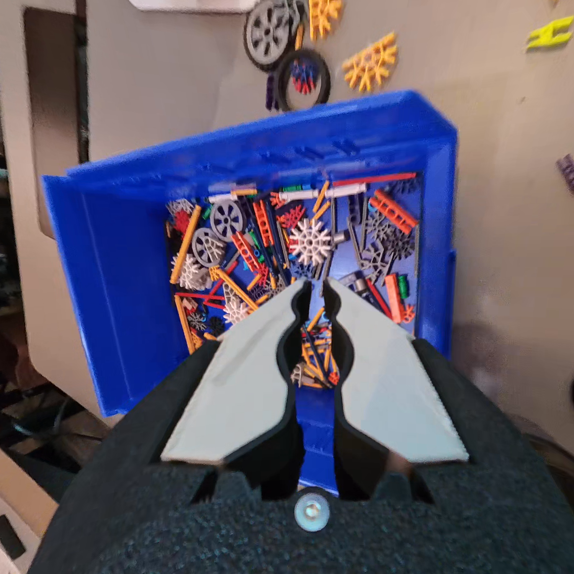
distance from the point at (279, 360) to the point at (201, 72) (cm): 30.4
camera-nearest of the point at (133, 466) and the point at (279, 360): point at (133, 466)
distance camera to the point at (297, 263) (cm): 28.0
